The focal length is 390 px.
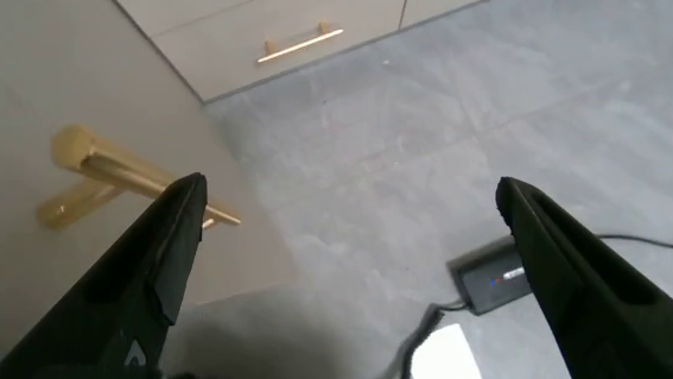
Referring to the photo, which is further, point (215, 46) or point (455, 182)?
point (455, 182)

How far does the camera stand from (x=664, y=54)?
0.871 meters

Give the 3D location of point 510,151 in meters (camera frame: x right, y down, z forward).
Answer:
(0.368, -0.080, 0.833)

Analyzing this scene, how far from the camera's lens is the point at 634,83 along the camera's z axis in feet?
2.815

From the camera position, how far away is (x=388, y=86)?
874 mm

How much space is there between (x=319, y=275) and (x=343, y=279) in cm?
4.9

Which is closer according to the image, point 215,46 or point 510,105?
point 215,46

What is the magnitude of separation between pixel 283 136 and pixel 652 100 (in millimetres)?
797

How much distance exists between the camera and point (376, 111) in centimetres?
86.2

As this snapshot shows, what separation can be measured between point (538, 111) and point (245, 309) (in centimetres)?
75.0

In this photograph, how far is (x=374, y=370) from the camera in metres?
0.759

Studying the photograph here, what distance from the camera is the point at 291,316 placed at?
780 mm

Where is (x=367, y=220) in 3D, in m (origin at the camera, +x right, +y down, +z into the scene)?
(0.063, 0.065, 0.812)

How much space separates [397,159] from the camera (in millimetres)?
837

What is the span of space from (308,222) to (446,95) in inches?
16.24

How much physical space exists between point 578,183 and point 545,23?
1.252 ft

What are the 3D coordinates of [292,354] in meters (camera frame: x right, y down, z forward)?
(-0.089, 0.330, 0.767)

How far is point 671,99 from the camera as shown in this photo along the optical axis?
0.848m

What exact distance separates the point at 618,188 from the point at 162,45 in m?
0.901

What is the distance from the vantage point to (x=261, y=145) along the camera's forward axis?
852mm

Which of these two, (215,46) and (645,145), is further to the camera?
(645,145)
